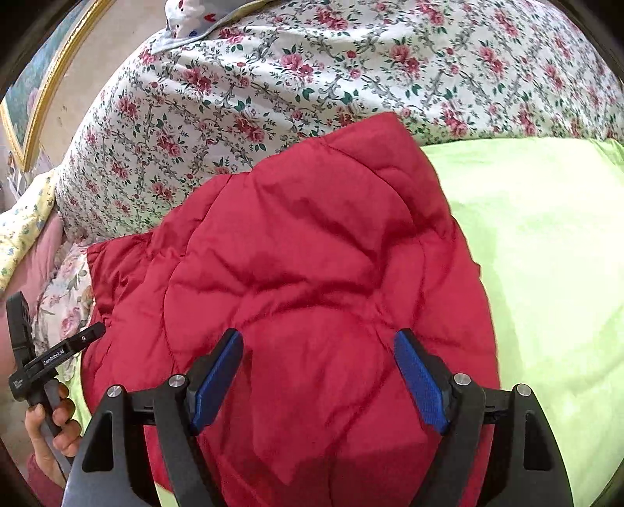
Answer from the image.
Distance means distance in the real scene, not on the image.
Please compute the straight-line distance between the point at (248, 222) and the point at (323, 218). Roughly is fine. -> 2 inches.
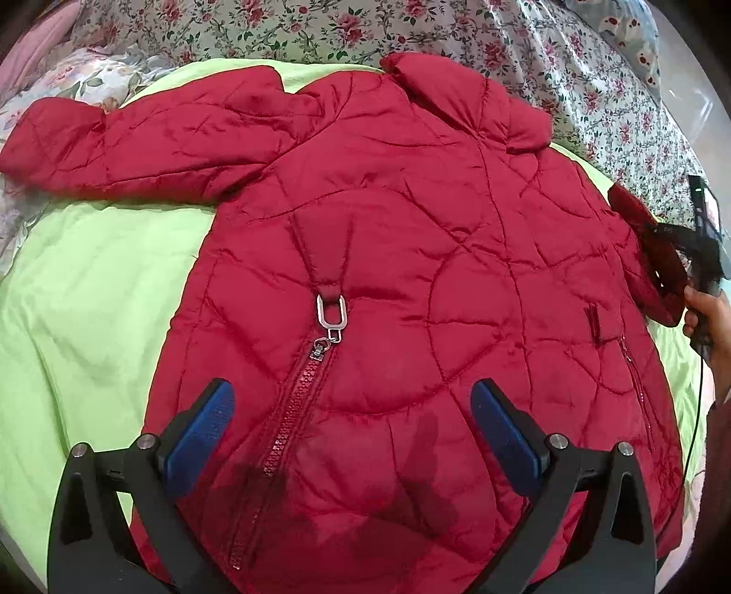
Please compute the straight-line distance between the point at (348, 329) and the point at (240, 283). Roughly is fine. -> 3 inches.
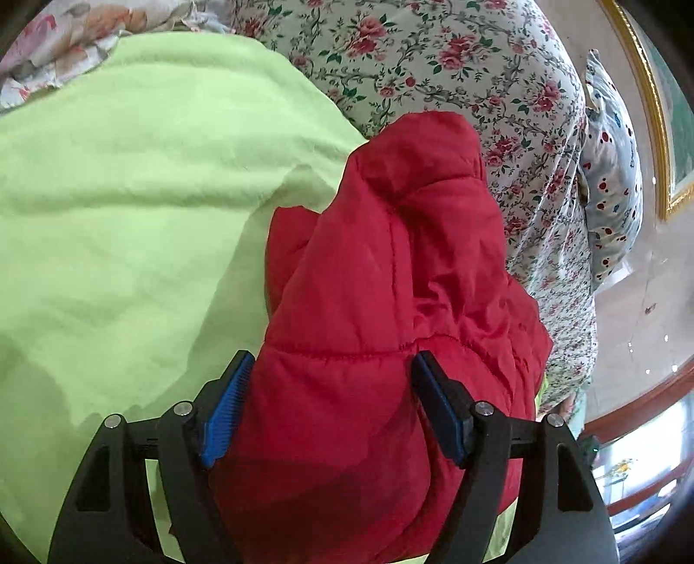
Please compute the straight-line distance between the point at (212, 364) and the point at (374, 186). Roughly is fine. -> 5 inches.
